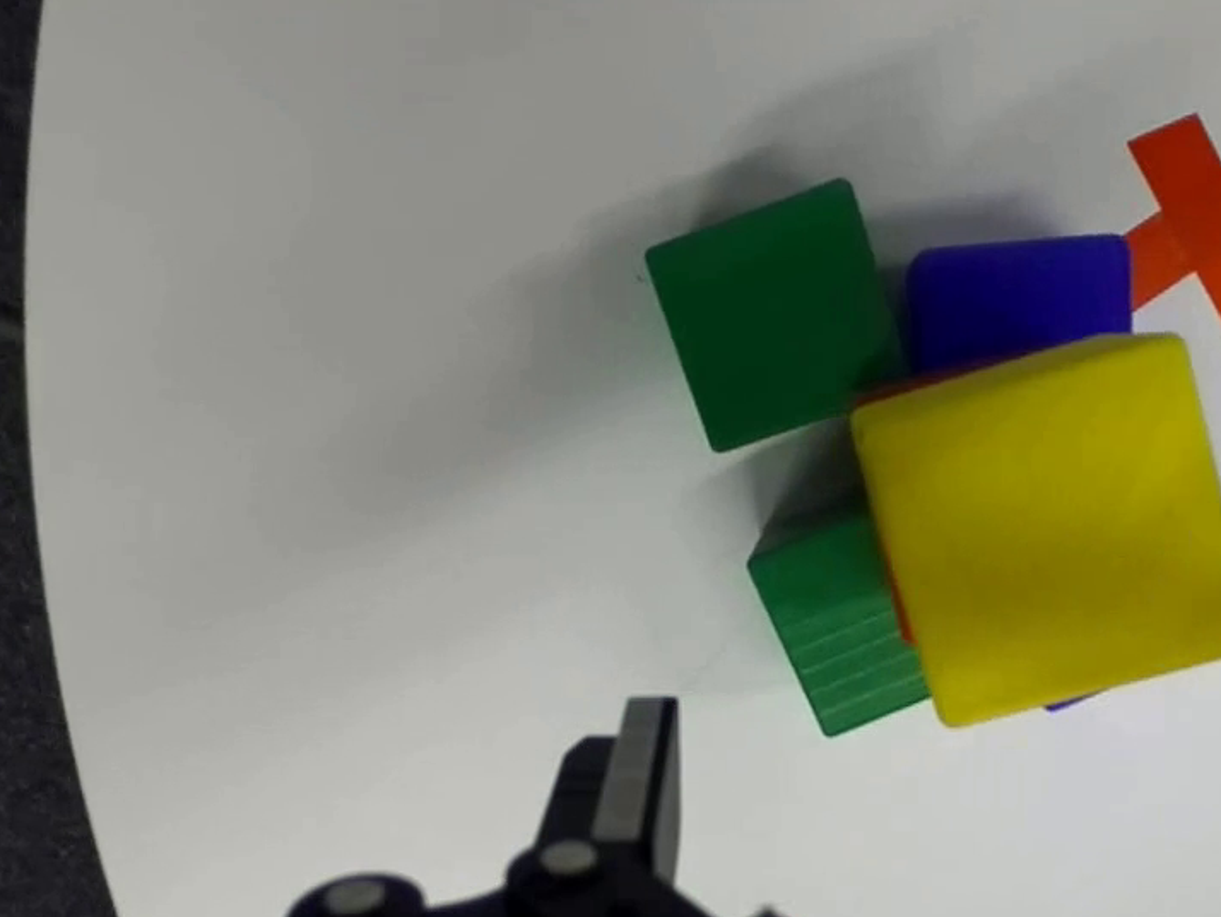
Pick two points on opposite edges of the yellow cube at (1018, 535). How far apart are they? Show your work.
Physical span ~ 4.9 cm
Opposite edges: (892, 570), (1218, 481)
Span in pixels = sqrt((1218 - 892)**2 + (570 - 481)**2) = 338 px
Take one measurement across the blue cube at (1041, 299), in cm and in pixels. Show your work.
Physical span ~ 4.9 cm
Opposite edges: (909, 312), (1129, 292)
Span in pixels = sqrt((1129 - 909)**2 + (312 - 292)**2) = 221 px
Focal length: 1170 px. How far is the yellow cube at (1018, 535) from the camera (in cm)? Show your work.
Depth = focal length * physical span / span in pixels = 1170 * 4.9 / 338 = 17.0 cm
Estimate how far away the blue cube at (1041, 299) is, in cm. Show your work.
Depth = focal length * physical span / span in pixels = 1170 * 4.9 / 221 = 25.9 cm
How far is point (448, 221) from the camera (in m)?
0.32
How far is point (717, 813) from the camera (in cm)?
34.9
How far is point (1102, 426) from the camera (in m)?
0.17
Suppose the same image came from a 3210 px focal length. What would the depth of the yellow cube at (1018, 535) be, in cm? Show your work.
Depth = focal length * physical span / span in pixels = 3210 * 4.9 / 338 = 46.5 cm
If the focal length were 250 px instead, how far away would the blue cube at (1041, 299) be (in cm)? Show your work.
Depth = focal length * physical span / span in pixels = 250 * 4.9 / 221 = 5.5 cm
